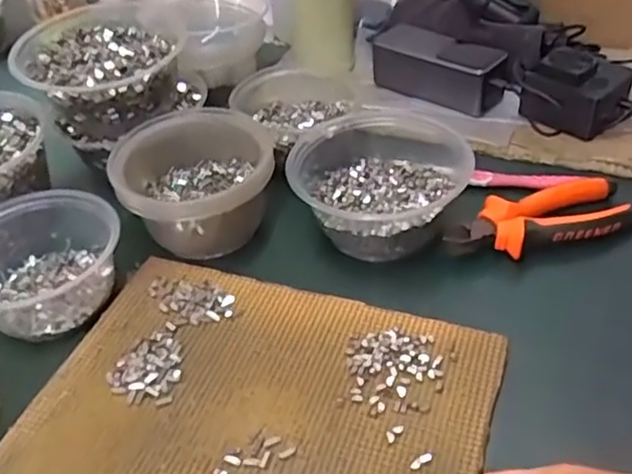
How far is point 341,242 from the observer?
483 millimetres

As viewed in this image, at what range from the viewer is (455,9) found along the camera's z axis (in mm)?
652

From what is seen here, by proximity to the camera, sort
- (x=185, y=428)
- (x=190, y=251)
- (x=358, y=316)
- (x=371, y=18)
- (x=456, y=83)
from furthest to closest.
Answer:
1. (x=371, y=18)
2. (x=456, y=83)
3. (x=190, y=251)
4. (x=358, y=316)
5. (x=185, y=428)

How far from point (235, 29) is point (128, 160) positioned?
25.7cm

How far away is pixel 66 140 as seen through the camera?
1.869ft

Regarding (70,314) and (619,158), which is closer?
(70,314)

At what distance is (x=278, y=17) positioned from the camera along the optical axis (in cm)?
76.0

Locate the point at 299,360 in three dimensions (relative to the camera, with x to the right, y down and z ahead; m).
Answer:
(-0.010, 0.078, 0.414)

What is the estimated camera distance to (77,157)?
573 mm

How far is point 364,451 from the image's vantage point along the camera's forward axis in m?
0.363

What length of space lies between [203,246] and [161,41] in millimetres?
181

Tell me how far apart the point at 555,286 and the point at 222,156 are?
1.008 ft

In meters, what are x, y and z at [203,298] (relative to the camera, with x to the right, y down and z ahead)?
(-0.077, 0.043, 0.458)

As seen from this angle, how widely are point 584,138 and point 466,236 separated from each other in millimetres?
176

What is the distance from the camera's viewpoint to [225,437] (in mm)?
378

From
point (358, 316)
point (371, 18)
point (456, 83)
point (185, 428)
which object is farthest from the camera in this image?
point (371, 18)

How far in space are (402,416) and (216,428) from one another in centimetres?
10.8

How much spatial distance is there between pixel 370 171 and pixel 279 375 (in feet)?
0.666

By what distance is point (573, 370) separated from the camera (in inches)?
23.14

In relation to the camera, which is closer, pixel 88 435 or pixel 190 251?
pixel 88 435

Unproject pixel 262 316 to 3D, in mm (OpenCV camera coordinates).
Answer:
(-36, 54, 447)

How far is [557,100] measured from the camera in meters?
0.551

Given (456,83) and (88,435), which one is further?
(456,83)
